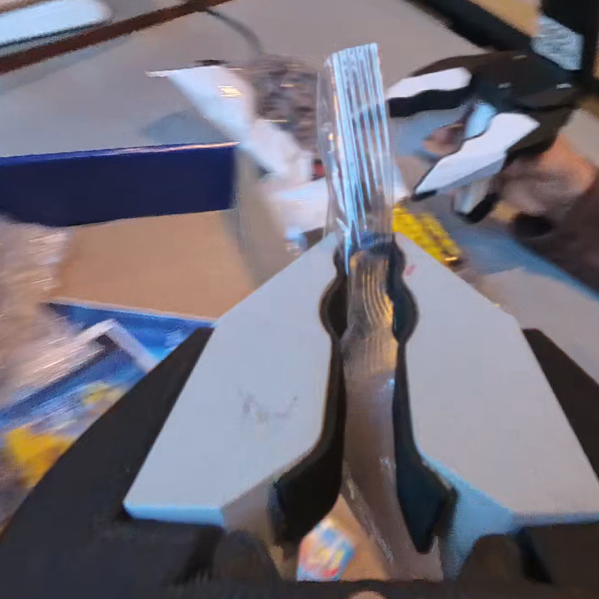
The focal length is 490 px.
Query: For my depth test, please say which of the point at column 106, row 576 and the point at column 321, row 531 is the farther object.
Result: the point at column 321, row 531
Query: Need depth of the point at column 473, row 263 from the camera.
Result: 41.5 cm
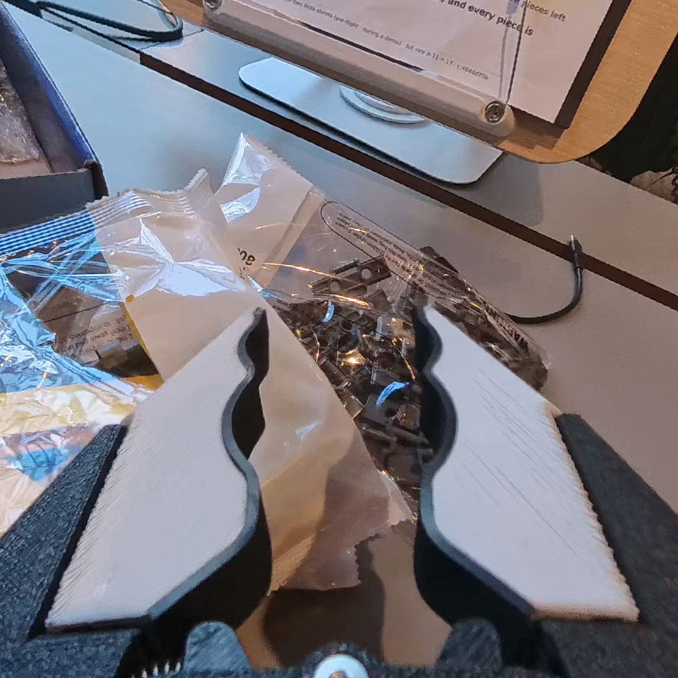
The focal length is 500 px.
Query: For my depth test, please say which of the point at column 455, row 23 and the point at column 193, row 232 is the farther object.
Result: the point at column 455, row 23
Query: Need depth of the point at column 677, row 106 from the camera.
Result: 143.4 cm
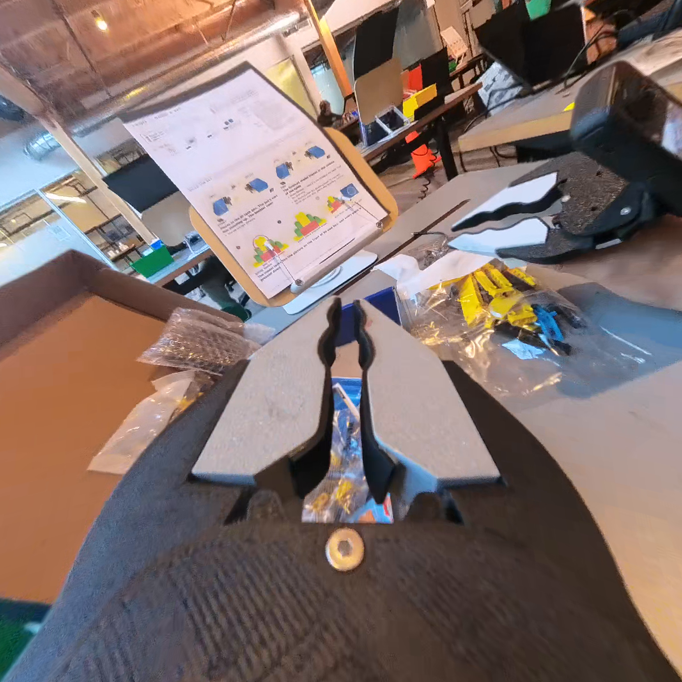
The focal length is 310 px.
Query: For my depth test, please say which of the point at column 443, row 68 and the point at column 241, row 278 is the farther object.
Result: the point at column 443, row 68
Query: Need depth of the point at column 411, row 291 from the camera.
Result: 39.6 cm
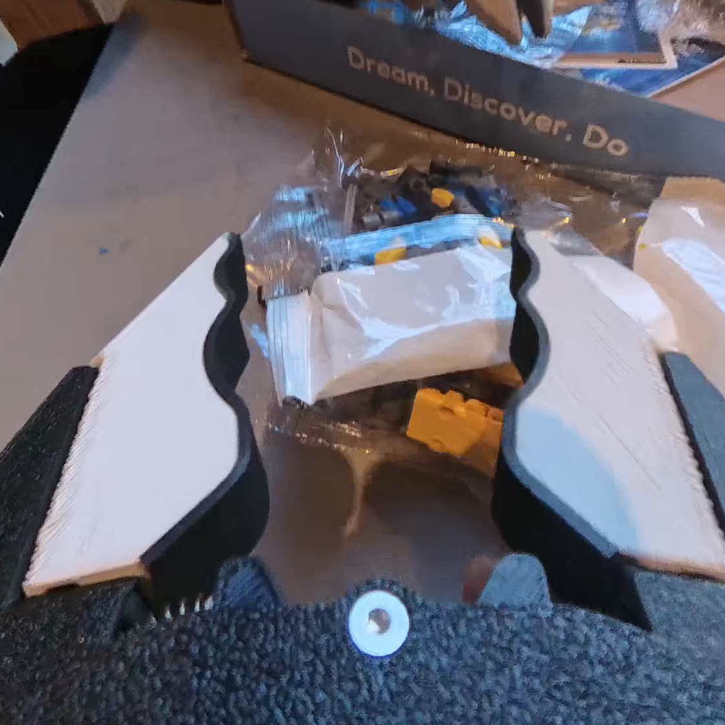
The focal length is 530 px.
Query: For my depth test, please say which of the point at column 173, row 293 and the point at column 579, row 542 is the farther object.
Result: the point at column 173, row 293
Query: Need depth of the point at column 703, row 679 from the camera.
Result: 5.2 cm
